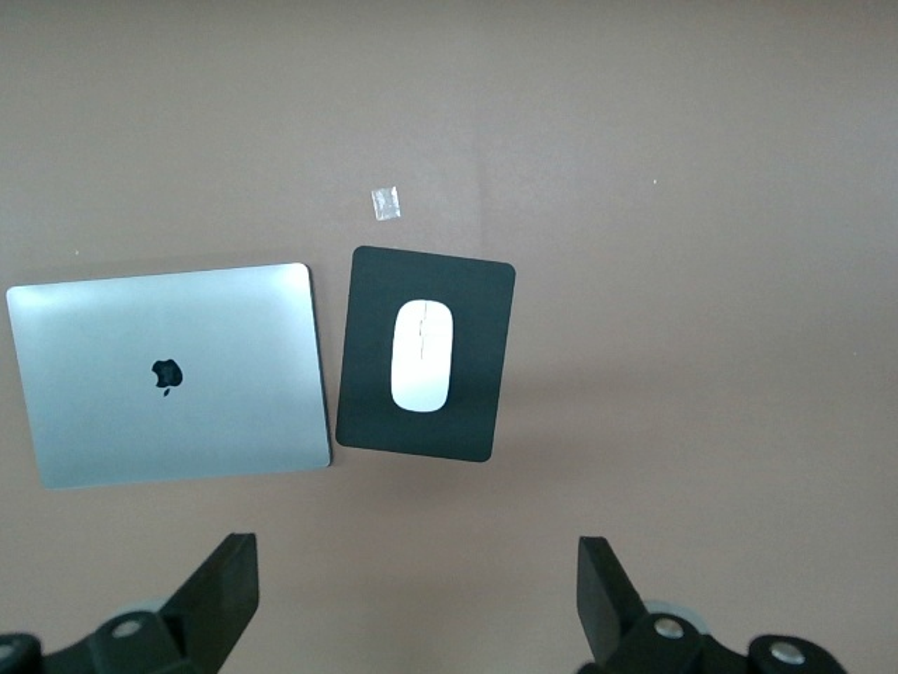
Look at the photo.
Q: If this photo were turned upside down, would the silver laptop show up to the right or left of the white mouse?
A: Right.
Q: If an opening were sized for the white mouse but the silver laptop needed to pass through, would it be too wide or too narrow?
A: Too narrow.
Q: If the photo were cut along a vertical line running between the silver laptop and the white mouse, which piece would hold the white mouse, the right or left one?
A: Right.
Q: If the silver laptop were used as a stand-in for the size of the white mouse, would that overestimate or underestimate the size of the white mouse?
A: Overestimate.
